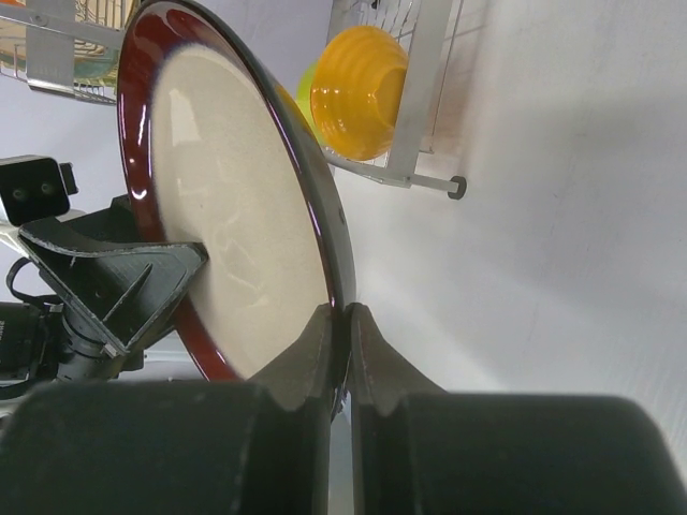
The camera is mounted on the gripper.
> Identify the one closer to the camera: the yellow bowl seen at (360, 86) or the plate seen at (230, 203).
the plate
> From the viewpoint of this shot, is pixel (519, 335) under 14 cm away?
no
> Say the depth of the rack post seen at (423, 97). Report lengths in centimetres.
38.7 cm
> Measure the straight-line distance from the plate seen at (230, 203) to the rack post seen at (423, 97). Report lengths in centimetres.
26.1 cm
